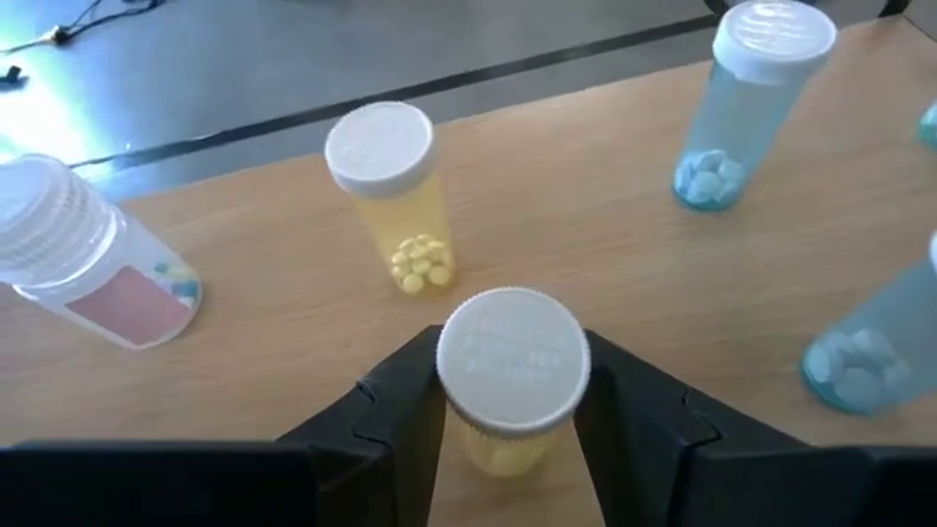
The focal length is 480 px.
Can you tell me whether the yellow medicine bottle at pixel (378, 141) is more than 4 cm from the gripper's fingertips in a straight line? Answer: Yes
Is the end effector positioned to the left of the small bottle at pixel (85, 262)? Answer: No
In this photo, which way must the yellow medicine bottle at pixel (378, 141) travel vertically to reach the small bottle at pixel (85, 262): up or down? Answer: down
